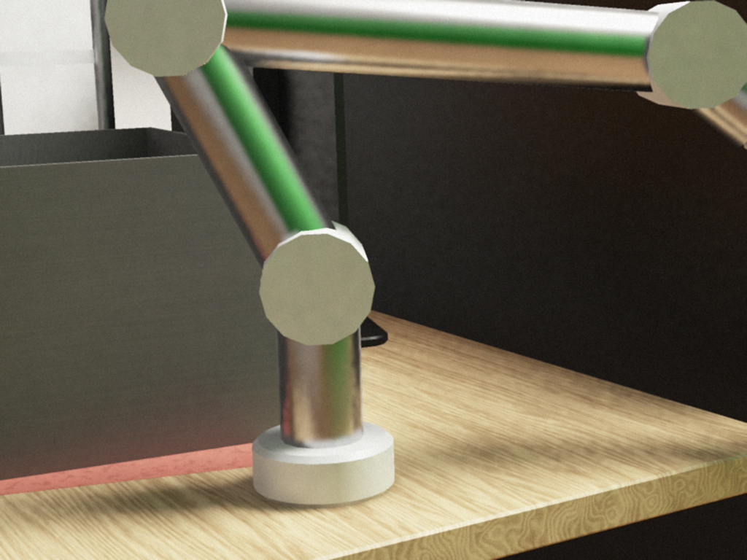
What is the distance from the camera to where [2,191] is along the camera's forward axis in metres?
0.918

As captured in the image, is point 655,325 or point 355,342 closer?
point 355,342

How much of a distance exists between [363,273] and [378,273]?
904mm

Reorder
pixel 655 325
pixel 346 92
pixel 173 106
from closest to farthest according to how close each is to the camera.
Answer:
pixel 173 106 < pixel 655 325 < pixel 346 92

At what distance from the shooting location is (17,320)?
935 mm

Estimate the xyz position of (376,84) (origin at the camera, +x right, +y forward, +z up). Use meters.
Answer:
(0.003, 1.705, 0.249)

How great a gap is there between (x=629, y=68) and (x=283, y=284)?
0.916ft

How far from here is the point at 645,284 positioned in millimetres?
1305

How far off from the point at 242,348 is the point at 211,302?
44 millimetres

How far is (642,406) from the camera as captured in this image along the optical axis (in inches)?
42.65

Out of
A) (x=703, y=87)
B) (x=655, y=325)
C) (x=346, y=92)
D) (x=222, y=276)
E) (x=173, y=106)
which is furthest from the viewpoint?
(x=346, y=92)

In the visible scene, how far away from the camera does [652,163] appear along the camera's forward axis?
4.189ft

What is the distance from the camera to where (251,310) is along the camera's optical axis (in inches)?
39.41

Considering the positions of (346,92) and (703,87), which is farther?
(346,92)

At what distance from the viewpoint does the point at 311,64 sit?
2.840ft

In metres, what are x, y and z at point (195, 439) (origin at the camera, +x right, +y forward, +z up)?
(-0.132, 0.999, -0.119)

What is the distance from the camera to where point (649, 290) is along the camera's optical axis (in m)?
1.301

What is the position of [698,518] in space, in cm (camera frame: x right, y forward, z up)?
(30.9, 127.8, -22.7)

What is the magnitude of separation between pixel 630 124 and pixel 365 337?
1.087 ft

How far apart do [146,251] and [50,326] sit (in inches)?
3.35

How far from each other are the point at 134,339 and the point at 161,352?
23mm

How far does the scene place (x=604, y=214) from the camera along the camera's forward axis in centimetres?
134.7

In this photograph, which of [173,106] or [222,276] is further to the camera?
[222,276]
